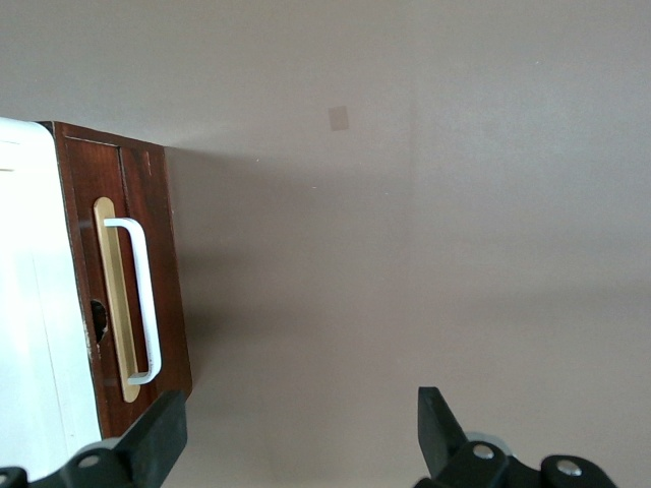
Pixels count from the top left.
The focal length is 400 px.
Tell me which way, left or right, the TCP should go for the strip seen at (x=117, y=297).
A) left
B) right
A)

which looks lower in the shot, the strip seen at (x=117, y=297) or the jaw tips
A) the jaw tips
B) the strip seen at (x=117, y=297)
A)

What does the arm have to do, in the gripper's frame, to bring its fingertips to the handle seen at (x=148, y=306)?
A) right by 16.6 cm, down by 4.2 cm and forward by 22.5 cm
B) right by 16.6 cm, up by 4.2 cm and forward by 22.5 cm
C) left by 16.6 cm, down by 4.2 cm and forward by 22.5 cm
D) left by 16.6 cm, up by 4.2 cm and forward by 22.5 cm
C)

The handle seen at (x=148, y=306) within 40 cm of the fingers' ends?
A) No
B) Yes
B)

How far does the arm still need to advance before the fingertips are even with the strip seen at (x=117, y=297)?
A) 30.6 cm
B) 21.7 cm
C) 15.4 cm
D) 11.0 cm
B)

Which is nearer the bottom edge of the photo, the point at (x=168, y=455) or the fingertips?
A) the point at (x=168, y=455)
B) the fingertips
A)

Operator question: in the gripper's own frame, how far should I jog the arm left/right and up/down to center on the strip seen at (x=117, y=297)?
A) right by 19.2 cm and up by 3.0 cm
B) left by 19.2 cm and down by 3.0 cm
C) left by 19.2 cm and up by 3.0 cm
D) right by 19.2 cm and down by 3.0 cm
B)

